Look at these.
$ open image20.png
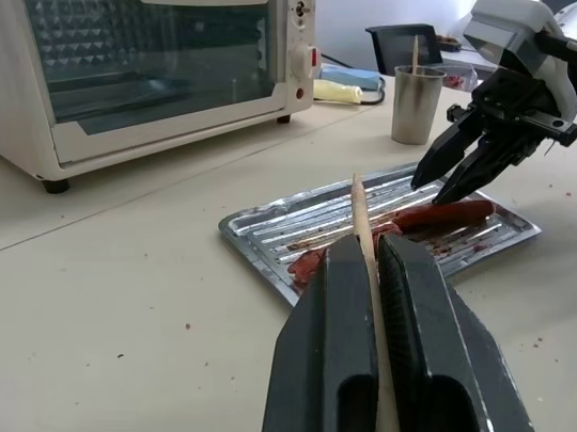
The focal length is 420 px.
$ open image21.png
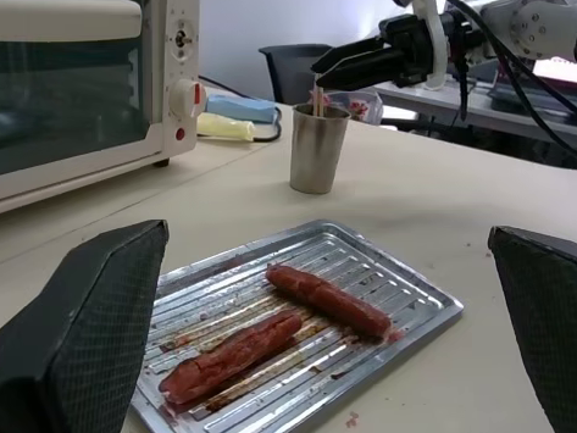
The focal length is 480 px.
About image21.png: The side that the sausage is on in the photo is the left.
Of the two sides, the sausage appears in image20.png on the right.
